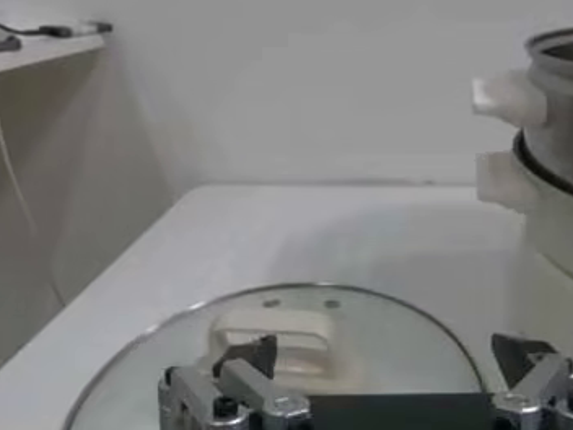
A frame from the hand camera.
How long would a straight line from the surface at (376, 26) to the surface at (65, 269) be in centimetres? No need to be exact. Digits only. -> 62
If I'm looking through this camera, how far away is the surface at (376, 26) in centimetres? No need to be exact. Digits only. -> 64
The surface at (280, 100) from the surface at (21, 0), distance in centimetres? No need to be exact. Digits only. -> 36
